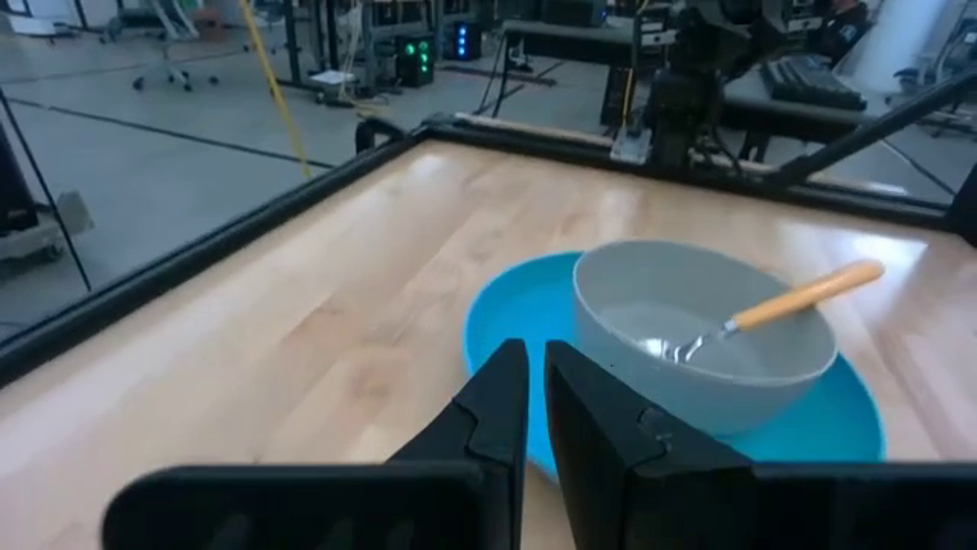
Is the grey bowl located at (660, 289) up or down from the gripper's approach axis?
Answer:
Down.
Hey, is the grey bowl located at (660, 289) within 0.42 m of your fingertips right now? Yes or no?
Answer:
Yes.
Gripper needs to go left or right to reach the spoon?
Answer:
Right.
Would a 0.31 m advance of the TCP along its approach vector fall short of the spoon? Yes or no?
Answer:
No.
